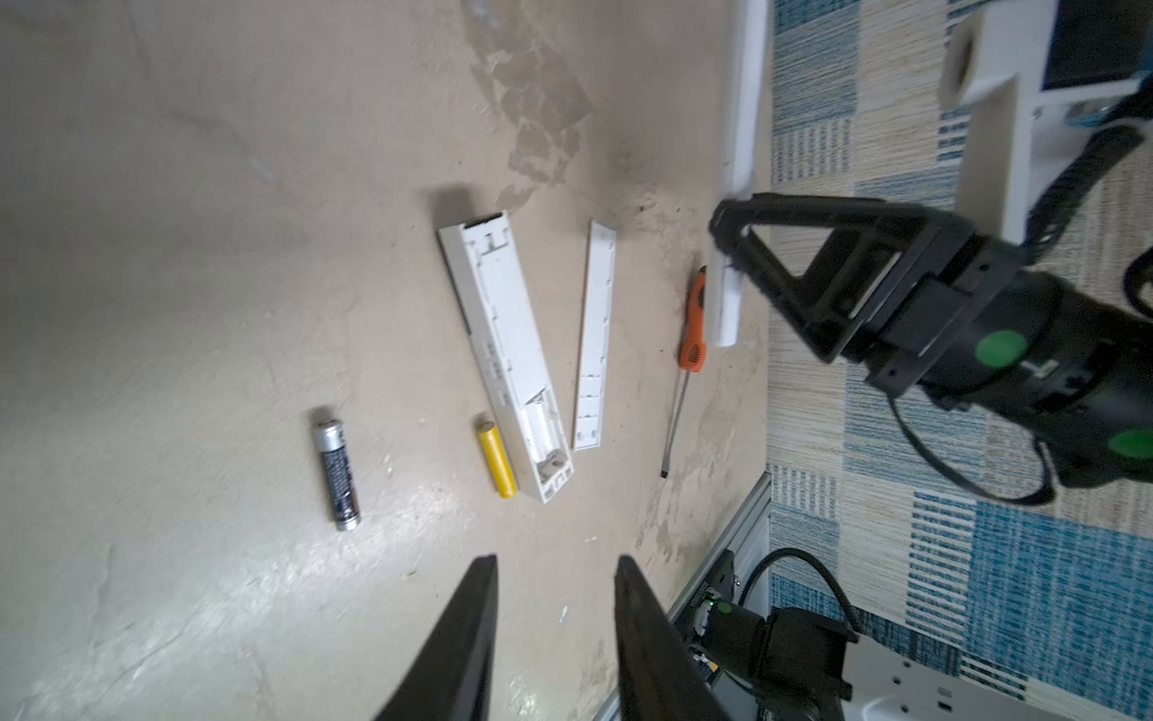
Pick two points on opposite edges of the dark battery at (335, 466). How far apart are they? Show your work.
True span ≈ 4.3 cm
Opposite edges: (327, 421), (347, 530)
Span in pixels = √((347 - 327)² + (530 - 421)²) = 111 px
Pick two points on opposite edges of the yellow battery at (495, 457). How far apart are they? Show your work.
True span ≈ 4.4 cm
Opposite edges: (484, 422), (509, 497)
Span in pixels = √((509 - 484)² + (497 - 422)²) = 79 px
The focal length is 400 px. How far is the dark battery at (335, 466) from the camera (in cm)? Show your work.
Depth = focal length · true span / span in pixels = 400 · 4.3 / 111 = 15.5 cm
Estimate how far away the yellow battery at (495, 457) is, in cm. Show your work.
Depth = focal length · true span / span in pixels = 400 · 4.4 / 79 = 22.3 cm
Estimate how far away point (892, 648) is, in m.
0.620
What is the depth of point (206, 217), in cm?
13.3
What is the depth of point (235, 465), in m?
0.143
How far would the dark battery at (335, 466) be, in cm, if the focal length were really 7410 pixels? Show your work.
Depth = focal length · true span / span in pixels = 7410 · 4.3 / 111 = 287.1 cm
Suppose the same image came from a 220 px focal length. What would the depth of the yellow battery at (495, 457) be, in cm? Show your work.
Depth = focal length · true span / span in pixels = 220 · 4.4 / 79 = 12.3 cm
